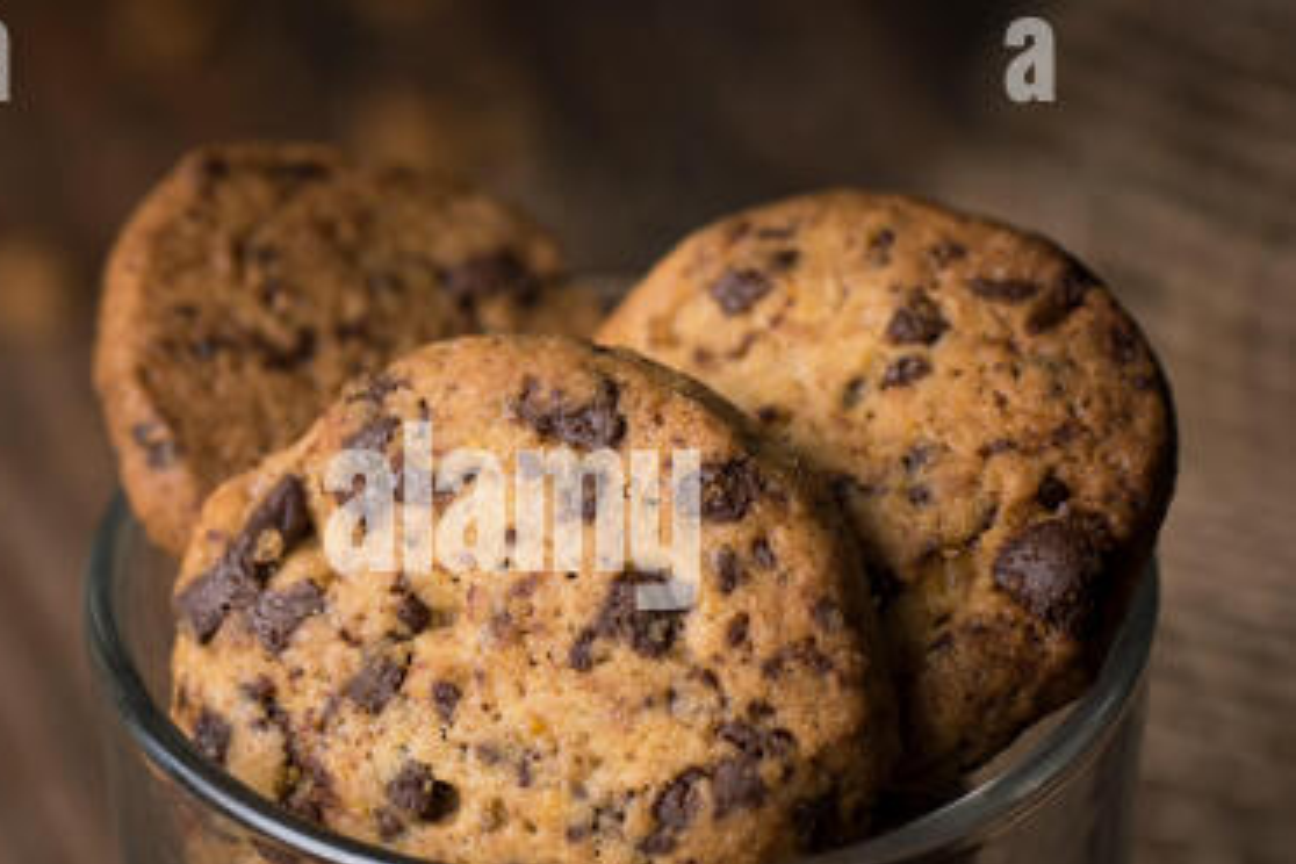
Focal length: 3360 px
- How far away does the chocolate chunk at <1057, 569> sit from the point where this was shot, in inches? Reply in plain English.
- The chocolate chunk at <1057, 569> appears at a camera distance of 10.9in.
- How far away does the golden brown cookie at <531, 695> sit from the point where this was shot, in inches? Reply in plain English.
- The golden brown cookie at <531, 695> appears at a camera distance of 10.5in.
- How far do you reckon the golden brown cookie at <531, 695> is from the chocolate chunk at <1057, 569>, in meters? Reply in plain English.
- Measured point to point, the golden brown cookie at <531, 695> and the chocolate chunk at <1057, 569> are 0.046m apart.
